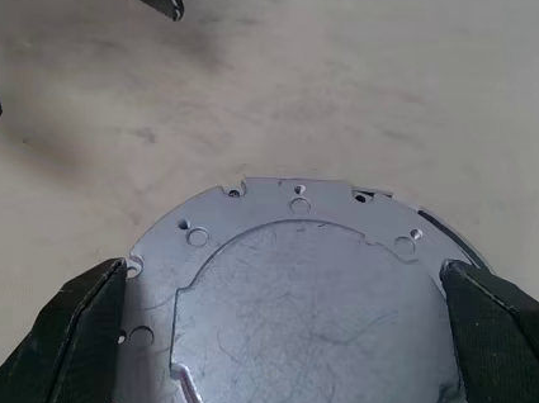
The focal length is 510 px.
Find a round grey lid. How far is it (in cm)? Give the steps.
Position in the image: (288, 374)
Edges: (121, 344), (452, 342)
Span in pixels = √((452 − 121)² + (344 − 342)²) = 331 px
Real span ≈ 6.3 cm
Depth = focal length × real span ÷ span in pixels = 510 × 6.3 ÷ 331 = 9.7 cm
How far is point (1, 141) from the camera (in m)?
0.187
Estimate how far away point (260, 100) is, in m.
0.197
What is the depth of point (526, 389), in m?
0.073
